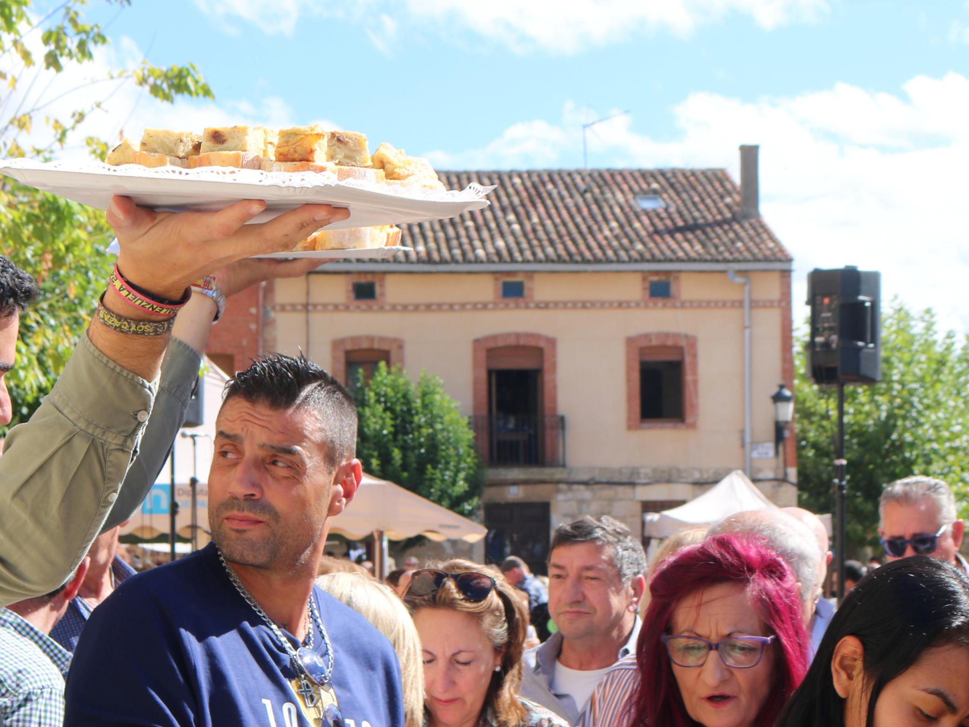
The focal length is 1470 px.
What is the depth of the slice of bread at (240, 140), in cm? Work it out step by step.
Opposite edges: (202, 138), (266, 141)
True span ≈ 9.9 cm
Apparent span = √((266 - 202)² + (141 - 138)²) = 64 px
Distance from the camera = focal length × true span / apparent span = 1470 × 9.9 / 64 = 227.4 cm
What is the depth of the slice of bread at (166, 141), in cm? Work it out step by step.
Opposite edges: (140, 141), (199, 145)
True span ≈ 9.1 cm
Apparent span = √((199 - 140)² + (145 - 141)²) = 59 px
Distance from the camera = focal length × true span / apparent span = 1470 × 9.1 / 59 = 226.7 cm
